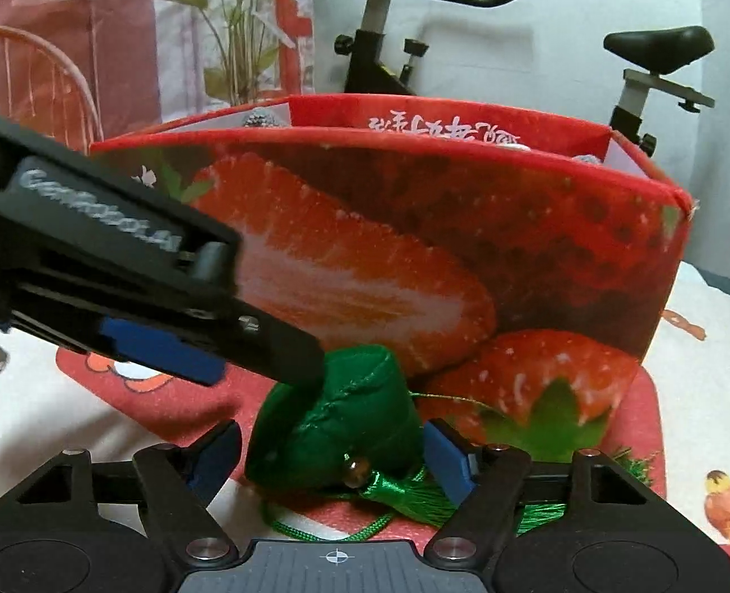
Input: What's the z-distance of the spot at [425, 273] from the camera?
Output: ~15.1 cm
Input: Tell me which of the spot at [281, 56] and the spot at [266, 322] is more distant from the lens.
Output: the spot at [281, 56]
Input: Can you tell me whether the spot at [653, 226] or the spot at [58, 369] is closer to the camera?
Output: the spot at [653, 226]
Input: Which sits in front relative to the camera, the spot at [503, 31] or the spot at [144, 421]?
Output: the spot at [144, 421]
